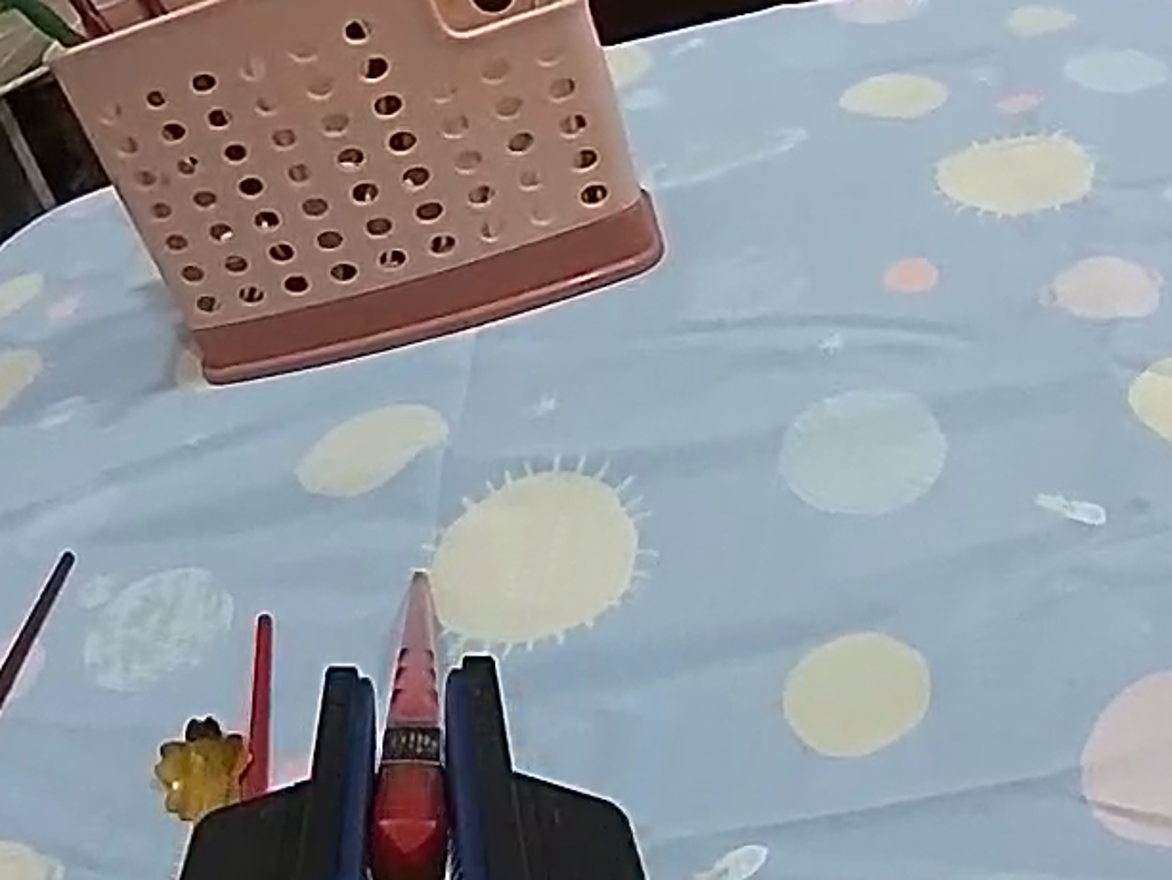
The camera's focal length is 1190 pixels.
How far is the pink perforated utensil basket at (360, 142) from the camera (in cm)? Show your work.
Real size: about 18.1 cm
Opposite edges: (126, 209), (605, 56)
Size in the image = sqrt((605 - 126)^2 + (209 - 56)^2) = 503 px
Depth = focal length * real size / size in the image = 1190 * 18.1 / 503 = 42.8 cm
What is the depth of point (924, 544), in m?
0.282
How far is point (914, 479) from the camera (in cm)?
30.0
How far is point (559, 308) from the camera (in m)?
0.423
